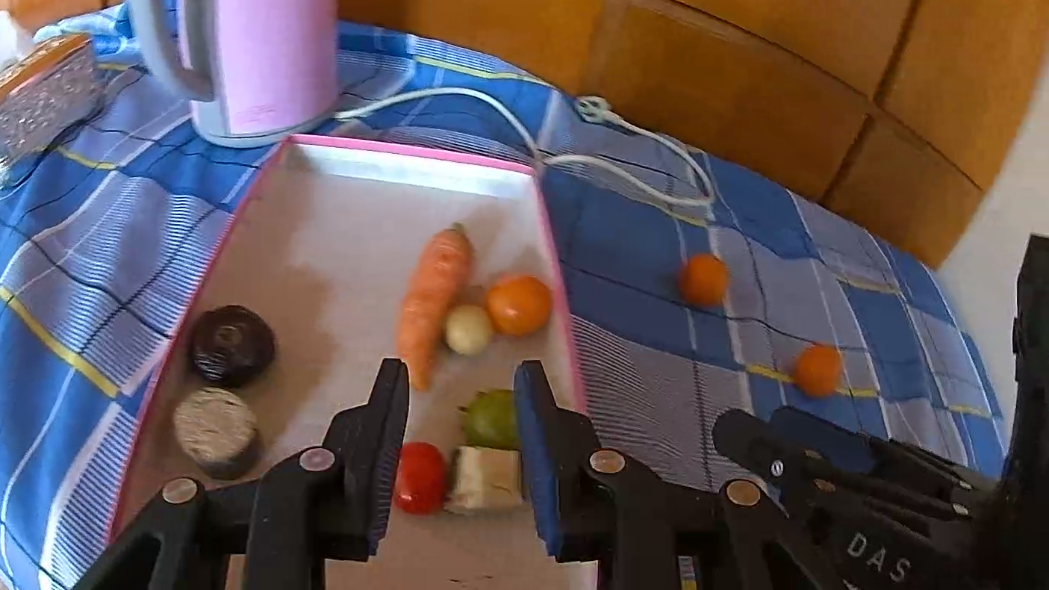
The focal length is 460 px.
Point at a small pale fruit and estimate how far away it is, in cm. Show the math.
Location: (468, 325)
Edges: (468, 305), (468, 355)
Size in pixels = 355 - 305 = 50 px
Actual size ~ 2.5 cm
Depth = focal length * actual size / size in pixels = 460 * 2.5 / 50 = 23.0 cm
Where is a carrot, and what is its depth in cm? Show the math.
Location: (443, 268)
Edges: (404, 294), (448, 310)
Size in pixels = sqrt((448 - 404)**2 + (310 - 294)**2) = 47 px
Actual size ~ 2.4 cm
Depth = focal length * actual size / size in pixels = 460 * 2.4 / 47 = 23.5 cm
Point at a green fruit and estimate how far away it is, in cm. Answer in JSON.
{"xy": [489, 420], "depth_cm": 18.3}
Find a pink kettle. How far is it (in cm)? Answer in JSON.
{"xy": [252, 63], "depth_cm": 30.5}
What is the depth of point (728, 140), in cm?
48.5
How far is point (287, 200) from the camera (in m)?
0.298
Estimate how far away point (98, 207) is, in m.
0.278
